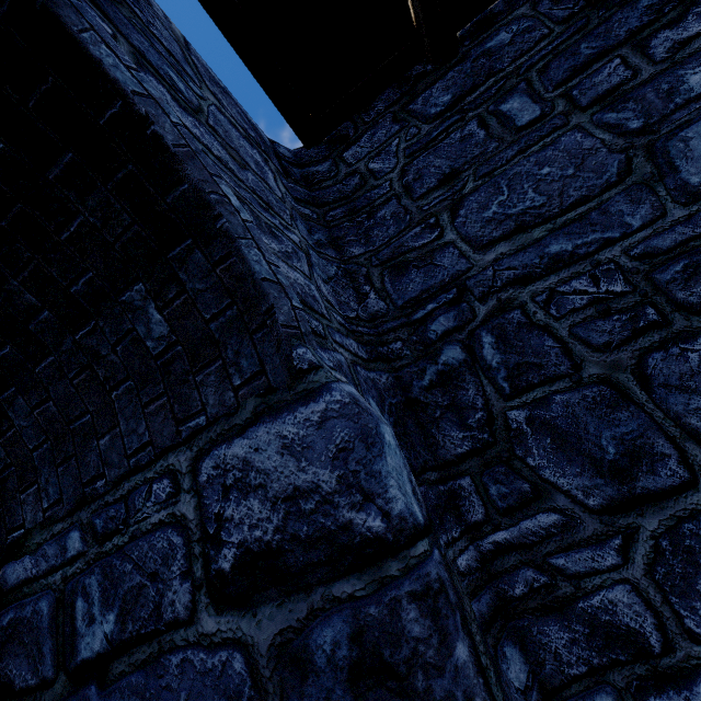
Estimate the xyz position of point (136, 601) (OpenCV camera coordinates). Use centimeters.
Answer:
(-87, 102, 142)

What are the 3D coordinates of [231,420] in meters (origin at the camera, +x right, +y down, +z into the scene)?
(-0.49, 0.28, 1.44)

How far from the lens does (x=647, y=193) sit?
2420mm

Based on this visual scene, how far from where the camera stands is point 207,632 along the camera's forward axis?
4.09ft

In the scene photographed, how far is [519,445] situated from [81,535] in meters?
2.54

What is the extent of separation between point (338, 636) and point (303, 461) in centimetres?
52

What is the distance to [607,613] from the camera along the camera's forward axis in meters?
2.00

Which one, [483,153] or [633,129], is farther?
[483,153]

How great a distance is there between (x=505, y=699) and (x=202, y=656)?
101 cm

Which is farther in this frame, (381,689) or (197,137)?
(197,137)

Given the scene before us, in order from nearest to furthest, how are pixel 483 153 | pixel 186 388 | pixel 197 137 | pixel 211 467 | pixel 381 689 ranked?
pixel 381 689 < pixel 211 467 < pixel 186 388 < pixel 197 137 < pixel 483 153

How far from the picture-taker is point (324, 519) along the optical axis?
1161 millimetres

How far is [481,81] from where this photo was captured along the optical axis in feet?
10.6

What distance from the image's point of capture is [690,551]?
6.28 feet

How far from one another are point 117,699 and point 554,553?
2307mm

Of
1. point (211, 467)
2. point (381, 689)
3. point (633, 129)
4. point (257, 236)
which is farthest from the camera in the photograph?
point (633, 129)

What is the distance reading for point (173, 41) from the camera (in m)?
2.49

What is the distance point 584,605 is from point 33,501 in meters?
3.14

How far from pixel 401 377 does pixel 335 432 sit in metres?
1.58

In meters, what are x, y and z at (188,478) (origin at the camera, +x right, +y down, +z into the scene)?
(-0.67, 0.53, 1.46)

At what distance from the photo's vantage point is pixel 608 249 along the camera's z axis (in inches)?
96.1

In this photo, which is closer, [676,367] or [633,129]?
[676,367]

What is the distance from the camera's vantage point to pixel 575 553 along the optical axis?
6.96 ft
